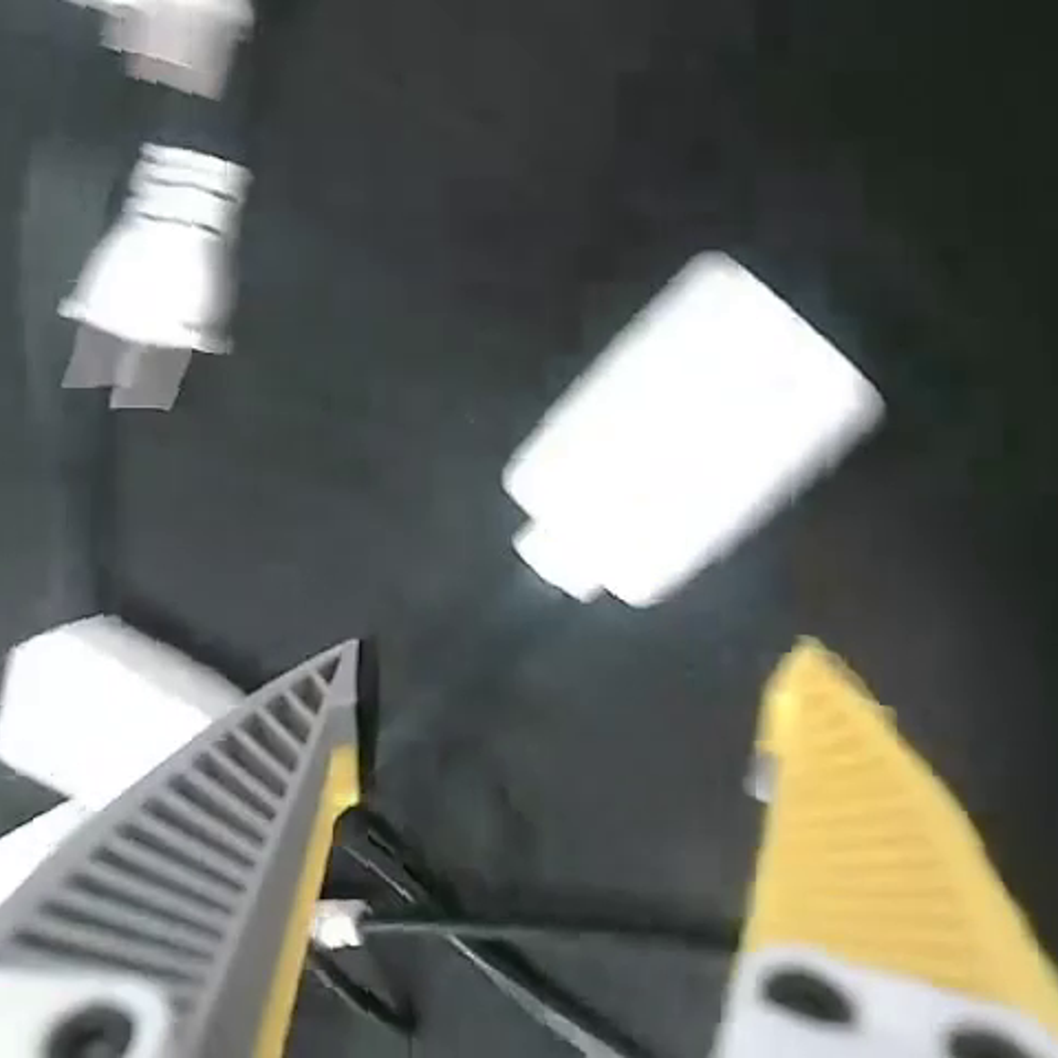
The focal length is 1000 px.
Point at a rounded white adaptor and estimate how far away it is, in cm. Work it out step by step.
Pixel: (695, 433)
Opposite edges: (549, 583), (803, 320)
Apparent span = √((803 − 549)² + (583 − 320)²) = 366 px
True span ≈ 6.2 cm
Depth = focal length × true span / apparent span = 1000 × 6.2 / 366 = 16.9 cm
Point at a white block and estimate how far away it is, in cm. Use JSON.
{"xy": [98, 706], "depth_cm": 20.7}
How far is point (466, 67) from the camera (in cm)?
17.6
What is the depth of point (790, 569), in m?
0.166
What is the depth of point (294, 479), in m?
0.201
